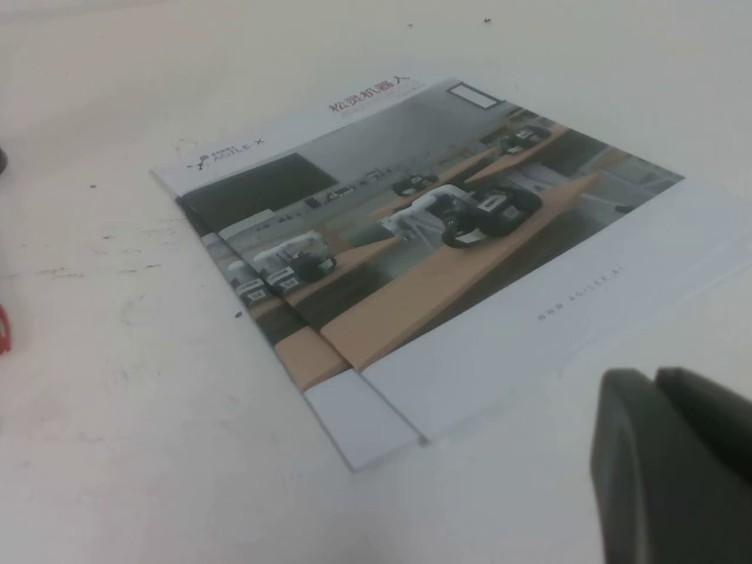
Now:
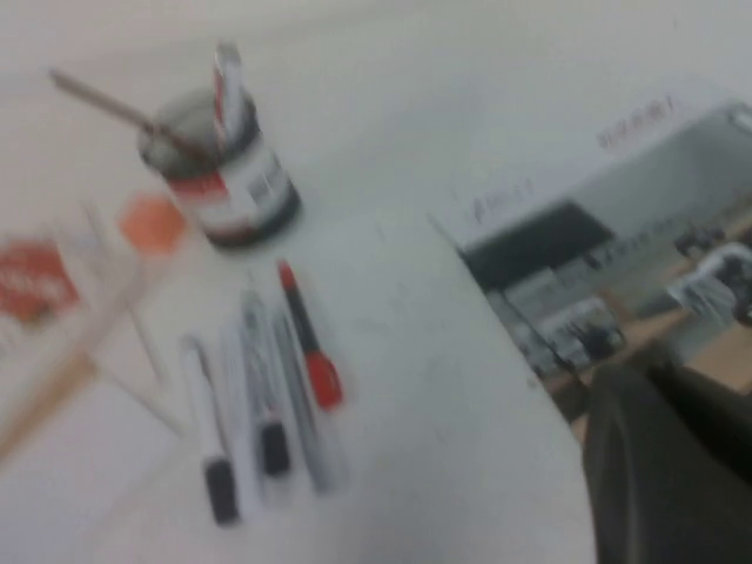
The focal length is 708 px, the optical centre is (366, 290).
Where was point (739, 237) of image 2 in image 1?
[451, 181]
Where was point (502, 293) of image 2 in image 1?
[218, 233]
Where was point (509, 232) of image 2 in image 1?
[233, 182]
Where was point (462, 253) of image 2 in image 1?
[181, 201]
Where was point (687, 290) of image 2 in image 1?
[400, 222]
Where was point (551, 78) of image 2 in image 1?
[291, 63]
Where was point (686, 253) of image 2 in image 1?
[402, 193]
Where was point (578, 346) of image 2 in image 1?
[289, 272]
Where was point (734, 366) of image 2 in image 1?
[439, 280]
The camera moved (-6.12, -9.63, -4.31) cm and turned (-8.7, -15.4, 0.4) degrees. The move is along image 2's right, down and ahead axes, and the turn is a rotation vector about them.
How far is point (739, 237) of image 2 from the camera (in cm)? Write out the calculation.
Match in image 1: (451, 181)
Lens distortion: small
With the camera's turn undone = (451, 181) rotated by (8.7, 15.4, -0.4) degrees = (662, 53)
Shift in y = 53 - 237 = -184 px
Pixels from centre = 53 - 290 = -237 px
Depth = (focal length × move down - pixels from centre × move ahead) / shift = (708 × (-9.63) - (-237) × (-4.31)) / (-184) = (-6818.04 - 1021.47) / (-184) = -7839.51 / (-184) = 42.6 cm
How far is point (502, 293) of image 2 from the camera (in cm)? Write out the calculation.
Match in image 1: (218, 233)
Lens distortion: small
With the camera's turn undone = (218, 233) rotated by (8.7, 15.4, -0.4) degrees = (409, 125)
Shift in y = 125 - 293 = -168 px
Pixels from centre = 125 - 290 = -165 px
Depth = (focal length × move down - pixels from centre × move ahead) / shift = (708 × (-9.63) - (-165) × (-4.31)) / (-168) = (-6818.04 - 711.15) / (-168) = -7529.19 / (-168) = 44.8 cm
